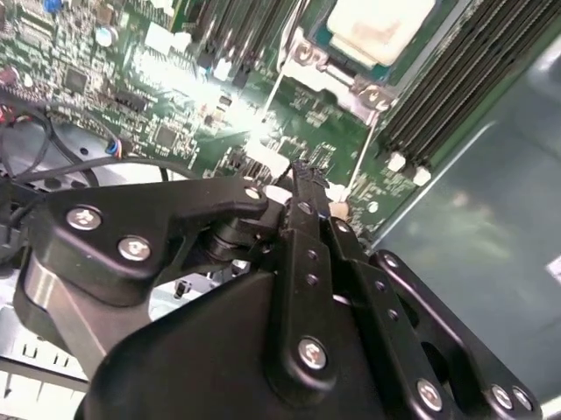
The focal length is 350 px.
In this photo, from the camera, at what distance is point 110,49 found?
0.191 metres

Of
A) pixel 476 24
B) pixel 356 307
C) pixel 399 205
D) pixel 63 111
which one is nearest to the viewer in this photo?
pixel 356 307

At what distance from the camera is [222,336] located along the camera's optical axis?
0.065 meters

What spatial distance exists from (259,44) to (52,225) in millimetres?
157

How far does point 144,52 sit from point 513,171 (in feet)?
0.677

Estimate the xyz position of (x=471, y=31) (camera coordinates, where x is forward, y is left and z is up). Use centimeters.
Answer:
(18.2, -10.2, 9.4)

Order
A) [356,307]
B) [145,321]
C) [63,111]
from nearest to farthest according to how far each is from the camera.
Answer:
[145,321] → [356,307] → [63,111]

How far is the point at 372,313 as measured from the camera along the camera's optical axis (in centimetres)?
8.3

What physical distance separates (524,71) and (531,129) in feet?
0.138

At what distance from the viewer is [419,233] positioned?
221 mm

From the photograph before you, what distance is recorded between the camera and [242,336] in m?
0.067

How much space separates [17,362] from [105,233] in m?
0.223

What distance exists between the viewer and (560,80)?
0.575ft

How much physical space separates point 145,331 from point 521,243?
16.3 cm

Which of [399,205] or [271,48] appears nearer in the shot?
[271,48]

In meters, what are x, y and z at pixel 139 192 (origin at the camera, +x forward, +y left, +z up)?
(0.086, 0.034, 0.004)

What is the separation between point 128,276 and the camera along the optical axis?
65 millimetres

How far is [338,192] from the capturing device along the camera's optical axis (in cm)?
24.0

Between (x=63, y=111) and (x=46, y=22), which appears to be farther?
(x=63, y=111)

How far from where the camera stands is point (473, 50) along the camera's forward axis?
0.611 ft

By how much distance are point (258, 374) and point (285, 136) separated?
0.572 ft

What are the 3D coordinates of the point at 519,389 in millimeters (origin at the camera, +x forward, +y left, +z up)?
(86, -60, -46)

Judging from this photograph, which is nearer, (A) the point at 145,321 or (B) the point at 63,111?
(A) the point at 145,321
